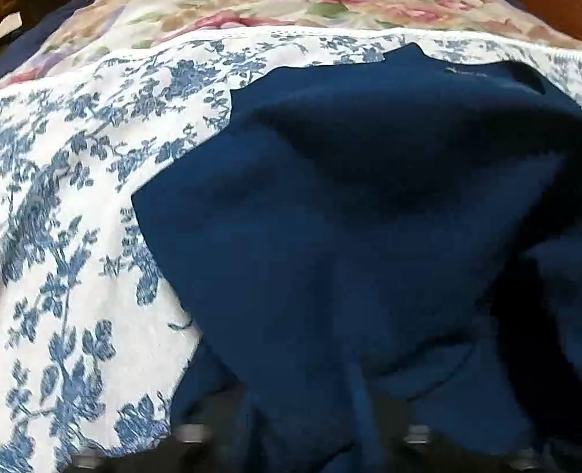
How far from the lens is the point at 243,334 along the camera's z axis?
11.8cm

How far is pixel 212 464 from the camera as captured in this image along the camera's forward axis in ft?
0.201

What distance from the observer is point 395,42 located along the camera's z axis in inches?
14.59

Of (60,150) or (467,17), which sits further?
(467,17)

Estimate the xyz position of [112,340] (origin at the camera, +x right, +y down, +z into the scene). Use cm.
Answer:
(-7.6, 4.2, 13.3)

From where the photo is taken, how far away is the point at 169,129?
23.0 centimetres

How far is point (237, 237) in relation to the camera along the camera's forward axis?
0.140 meters

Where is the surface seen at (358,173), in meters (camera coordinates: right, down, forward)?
(0.027, -0.026, 0.142)

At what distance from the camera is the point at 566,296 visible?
0.353 feet

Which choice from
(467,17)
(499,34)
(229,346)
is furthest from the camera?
(467,17)

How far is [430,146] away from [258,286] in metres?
0.086

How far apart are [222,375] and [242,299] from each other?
0.028 metres

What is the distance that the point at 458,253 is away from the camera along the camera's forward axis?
0.126 m

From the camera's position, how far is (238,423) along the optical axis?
75mm

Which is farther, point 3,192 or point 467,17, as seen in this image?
point 467,17

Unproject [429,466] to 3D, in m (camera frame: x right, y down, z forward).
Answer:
(0.028, 0.046, 0.058)

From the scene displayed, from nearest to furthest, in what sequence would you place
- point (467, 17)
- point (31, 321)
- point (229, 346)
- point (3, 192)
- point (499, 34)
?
point (229, 346) → point (31, 321) → point (3, 192) → point (499, 34) → point (467, 17)

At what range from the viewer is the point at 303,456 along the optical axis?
0.304ft

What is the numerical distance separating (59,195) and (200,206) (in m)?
0.114

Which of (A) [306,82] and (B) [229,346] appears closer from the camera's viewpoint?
(B) [229,346]

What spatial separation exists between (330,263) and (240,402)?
6.5 cm

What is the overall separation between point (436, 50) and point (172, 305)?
0.409 meters

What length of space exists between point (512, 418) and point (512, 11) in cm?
98.6
